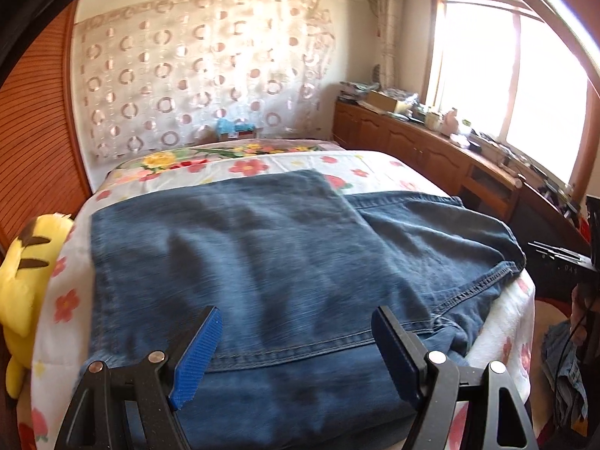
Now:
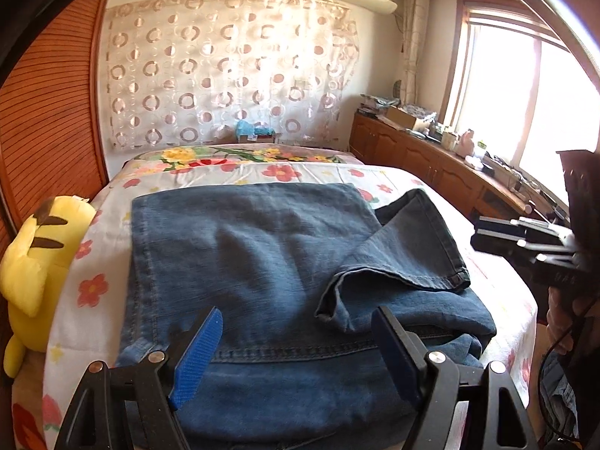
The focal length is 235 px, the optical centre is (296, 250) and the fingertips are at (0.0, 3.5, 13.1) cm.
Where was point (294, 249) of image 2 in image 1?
[248, 246]
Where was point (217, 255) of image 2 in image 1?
[168, 261]
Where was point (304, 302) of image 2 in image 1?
[255, 304]
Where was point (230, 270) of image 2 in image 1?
[180, 275]
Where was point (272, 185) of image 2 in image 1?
[227, 182]
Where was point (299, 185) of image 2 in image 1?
[257, 178]
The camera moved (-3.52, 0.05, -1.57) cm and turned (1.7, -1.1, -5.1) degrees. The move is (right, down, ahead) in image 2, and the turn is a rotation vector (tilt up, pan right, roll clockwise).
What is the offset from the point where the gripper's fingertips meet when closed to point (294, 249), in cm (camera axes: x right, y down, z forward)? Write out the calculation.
Match in image 1: (248, 246)
Lens distortion: small
Corrected for the turn = (248, 246) rotated by (-1.7, 1.1, 5.1) degrees = (253, 249)
Disparity in x = 253 - 294 = -41 px
Pixels from centre = 253 - 296 = -43 px
Depth = (focal length × move right - pixels from centre × move ahead) / disparity = (235 × (-3.52) - (-43) × (-1.57)) / (-41) = (-827.2 - 67.51) / (-41) = -894.71 / (-41) = 21.8 cm
Right of the camera = (x - centre x) × depth / focal length = (294 - 296) × 21.8 / 235 = -0.2 cm
Down from the camera = (y - centre y) × depth / focal length = (249 - 250) × 21.8 / 235 = -0.1 cm
Offset = (right, down, depth) - fingertips = (-0.2, -0.1, 21.8) - (0.0, 3.5, 13.1) = (-0.2, -3.6, 8.7) cm
Between the fingers? no
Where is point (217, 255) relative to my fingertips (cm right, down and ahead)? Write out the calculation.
Match in image 1: (168, 261)
Lens distortion: too large to triangulate
Depth by eye ≈ 18.7 cm
Right of the camera ≈ -6.5 cm
Down from the camera ≈ 0.4 cm
Offset = (right, down, depth) - fingertips = (-6.5, 0.4, 18.7) - (0.0, 3.5, 13.1) = (-6.5, -3.1, 5.6) cm
Between the fingers? no
